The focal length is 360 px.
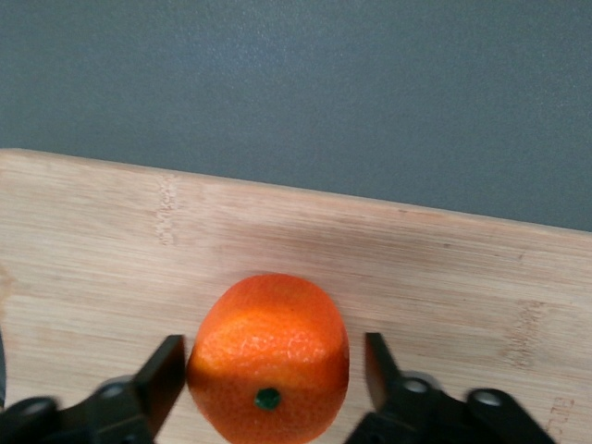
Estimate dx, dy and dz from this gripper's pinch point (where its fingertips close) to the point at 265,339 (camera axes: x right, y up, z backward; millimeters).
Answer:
(-1, 22, 36)

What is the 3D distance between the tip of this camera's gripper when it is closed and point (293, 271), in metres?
0.042

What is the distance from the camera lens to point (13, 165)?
17.2cm

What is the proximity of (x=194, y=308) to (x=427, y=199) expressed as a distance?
0.419ft

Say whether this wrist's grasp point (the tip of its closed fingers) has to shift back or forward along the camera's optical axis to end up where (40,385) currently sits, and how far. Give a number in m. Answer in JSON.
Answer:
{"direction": "forward", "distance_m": 0.033}

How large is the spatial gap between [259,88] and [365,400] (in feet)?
0.543

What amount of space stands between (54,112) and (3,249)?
0.074m

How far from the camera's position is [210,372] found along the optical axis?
0.430ft

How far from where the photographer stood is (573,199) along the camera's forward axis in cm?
17.2

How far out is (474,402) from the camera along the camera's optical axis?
0.099 metres

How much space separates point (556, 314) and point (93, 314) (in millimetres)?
231

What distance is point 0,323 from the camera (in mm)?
190

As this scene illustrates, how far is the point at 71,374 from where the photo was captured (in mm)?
194

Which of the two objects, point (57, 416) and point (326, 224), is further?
point (326, 224)

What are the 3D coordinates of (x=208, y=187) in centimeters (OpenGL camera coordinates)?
(-4.2, 1.8, -16.9)

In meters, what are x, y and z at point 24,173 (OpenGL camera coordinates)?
(-0.133, 0.025, -0.172)

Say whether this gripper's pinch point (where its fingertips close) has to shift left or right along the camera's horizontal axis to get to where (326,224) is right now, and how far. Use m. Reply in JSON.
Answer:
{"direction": "right", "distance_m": 0.023}

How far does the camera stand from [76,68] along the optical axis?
16.9 centimetres

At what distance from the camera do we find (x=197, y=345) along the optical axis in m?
0.139

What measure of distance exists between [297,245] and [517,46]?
133 millimetres

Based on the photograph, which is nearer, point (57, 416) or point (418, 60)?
point (57, 416)

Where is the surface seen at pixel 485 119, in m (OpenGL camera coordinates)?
(0.087, 0.049, -0.166)

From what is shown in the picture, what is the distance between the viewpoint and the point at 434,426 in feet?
0.330

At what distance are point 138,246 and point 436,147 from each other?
15.2 cm

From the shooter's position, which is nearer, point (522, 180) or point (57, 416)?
point (57, 416)
